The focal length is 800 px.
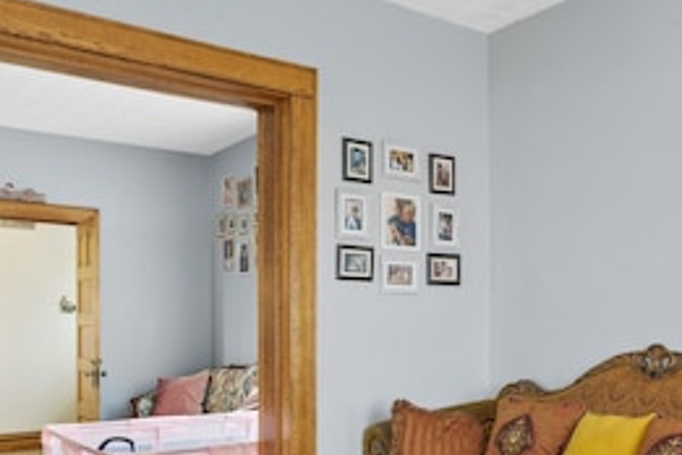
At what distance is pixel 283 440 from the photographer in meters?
3.99

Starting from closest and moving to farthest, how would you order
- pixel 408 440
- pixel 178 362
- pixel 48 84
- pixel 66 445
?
pixel 408 440, pixel 66 445, pixel 48 84, pixel 178 362

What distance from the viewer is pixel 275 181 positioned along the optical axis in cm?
423

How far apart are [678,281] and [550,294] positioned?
835 mm

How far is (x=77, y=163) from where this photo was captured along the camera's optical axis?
746 cm

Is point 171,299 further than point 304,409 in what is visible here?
Yes

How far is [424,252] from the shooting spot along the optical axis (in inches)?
177

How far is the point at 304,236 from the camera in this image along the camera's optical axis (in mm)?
4102

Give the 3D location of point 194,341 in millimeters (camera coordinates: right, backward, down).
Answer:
(-1328, -7769, 1091)

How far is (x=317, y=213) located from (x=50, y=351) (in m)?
6.11

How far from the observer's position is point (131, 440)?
4722 millimetres

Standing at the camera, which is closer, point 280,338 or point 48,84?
point 280,338

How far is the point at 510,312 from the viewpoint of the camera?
14.9ft

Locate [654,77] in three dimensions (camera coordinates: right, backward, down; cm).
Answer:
(152, -383, -72)

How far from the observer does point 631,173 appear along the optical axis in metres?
3.89

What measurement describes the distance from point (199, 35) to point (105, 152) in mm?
3905

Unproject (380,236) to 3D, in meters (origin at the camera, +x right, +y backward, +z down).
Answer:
(0.22, -4.35, 0.06)

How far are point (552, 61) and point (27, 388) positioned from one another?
695cm

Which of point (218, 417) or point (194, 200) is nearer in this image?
point (218, 417)

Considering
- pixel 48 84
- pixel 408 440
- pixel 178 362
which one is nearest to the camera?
pixel 408 440

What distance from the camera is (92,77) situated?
3.95m

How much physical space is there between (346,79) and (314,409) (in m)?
1.70

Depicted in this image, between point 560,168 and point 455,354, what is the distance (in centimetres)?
120
